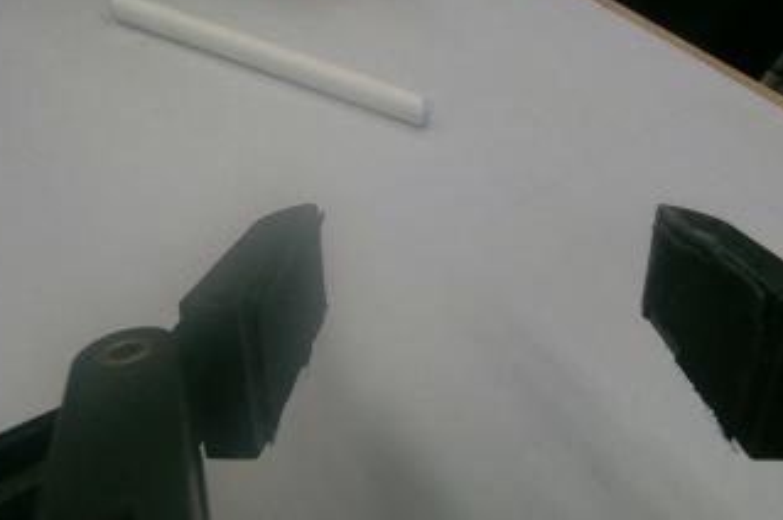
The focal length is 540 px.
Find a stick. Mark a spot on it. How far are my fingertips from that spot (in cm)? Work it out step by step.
Where the fingertips would meet: pixel (485, 256), depth ≈ 11.2 cm
Stick: pixel (266, 57), depth ≈ 22.9 cm
Ahead = object depth - fingertip depth = 22.9 - 11.2 = 11.7 cm
Right of the fingertips ≈ -8.5 cm
Down from the fingertips ≈ -7.9 cm
Distance = √(ahead² + right² + down²) = √(11.7² + (-8.5)² + (-7.9)²) = 16.5 cm
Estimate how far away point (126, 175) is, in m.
0.17
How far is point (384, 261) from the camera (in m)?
0.17
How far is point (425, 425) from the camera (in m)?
0.14
